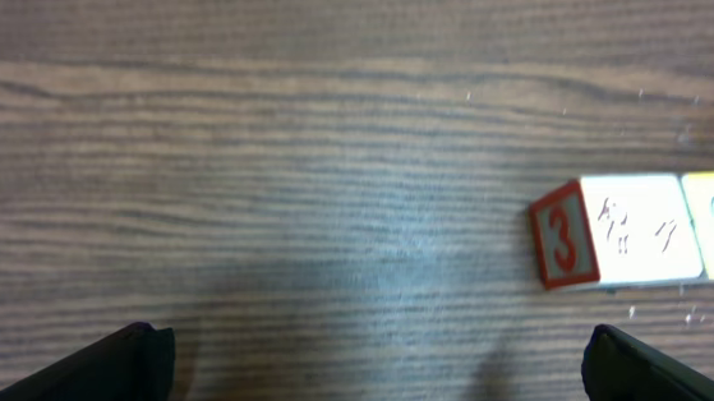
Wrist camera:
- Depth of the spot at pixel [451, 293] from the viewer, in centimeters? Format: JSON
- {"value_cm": 13.2}
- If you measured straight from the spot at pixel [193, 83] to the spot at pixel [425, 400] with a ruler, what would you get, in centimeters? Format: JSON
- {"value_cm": 12.8}
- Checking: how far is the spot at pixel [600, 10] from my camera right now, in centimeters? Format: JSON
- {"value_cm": 17.1}
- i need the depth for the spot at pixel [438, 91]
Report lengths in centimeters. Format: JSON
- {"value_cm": 15.2}
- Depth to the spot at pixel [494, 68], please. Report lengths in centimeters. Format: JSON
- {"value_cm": 15.7}
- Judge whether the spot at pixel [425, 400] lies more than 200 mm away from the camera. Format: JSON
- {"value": false}
